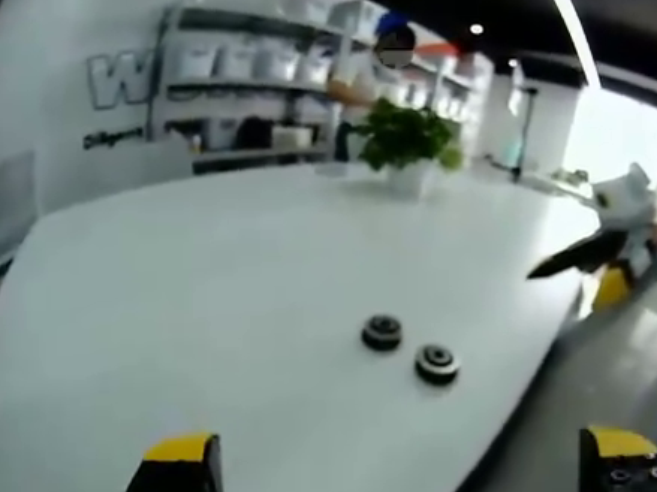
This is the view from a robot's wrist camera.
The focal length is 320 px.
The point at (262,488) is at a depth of 0.169m.
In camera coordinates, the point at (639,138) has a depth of 2.837m.
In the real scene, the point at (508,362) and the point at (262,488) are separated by 0.279m, point to point.
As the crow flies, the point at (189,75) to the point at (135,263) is 1.827m.
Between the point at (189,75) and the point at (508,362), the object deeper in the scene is the point at (189,75).
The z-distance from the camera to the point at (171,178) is 1.219m.
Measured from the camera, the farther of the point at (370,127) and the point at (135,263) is the point at (370,127).
